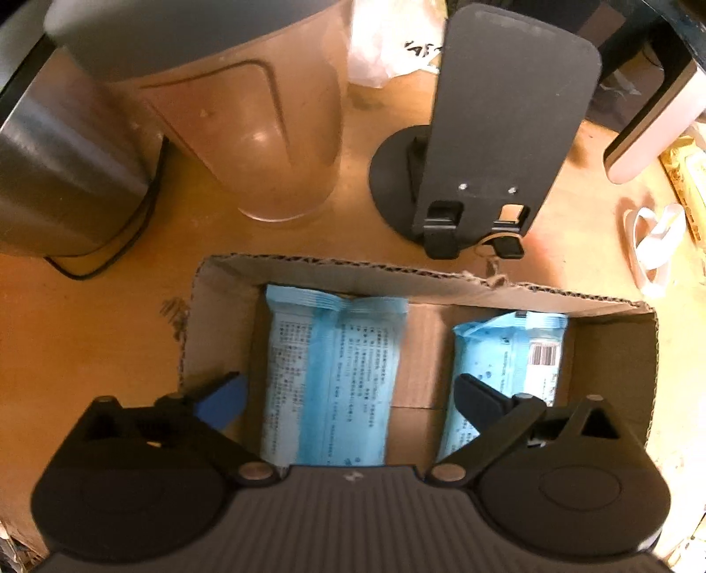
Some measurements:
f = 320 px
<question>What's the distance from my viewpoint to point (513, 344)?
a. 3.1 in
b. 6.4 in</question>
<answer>b.</answer>
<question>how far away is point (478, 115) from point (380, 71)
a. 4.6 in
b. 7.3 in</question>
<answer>a.</answer>
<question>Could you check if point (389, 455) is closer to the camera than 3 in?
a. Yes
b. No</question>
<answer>b.</answer>
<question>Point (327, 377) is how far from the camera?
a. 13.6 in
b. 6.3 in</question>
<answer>b.</answer>
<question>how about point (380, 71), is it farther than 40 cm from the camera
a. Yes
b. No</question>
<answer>b.</answer>
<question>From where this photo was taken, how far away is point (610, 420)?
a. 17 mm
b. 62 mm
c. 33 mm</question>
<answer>b.</answer>
